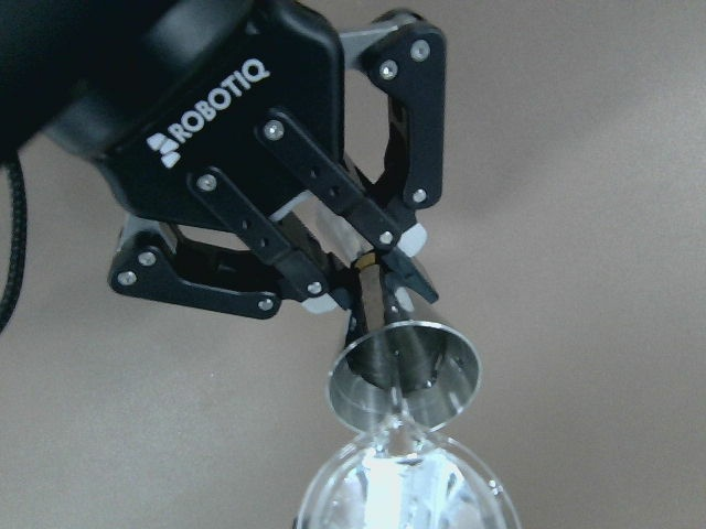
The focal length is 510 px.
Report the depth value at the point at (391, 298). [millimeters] 163 millimetres.
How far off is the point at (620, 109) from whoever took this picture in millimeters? 302 millimetres.
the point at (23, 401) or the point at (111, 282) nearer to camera The point at (111, 282).
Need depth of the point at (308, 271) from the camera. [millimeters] 168 millimetres.
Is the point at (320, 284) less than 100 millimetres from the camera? No.
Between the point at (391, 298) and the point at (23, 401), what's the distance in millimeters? 340 millimetres.
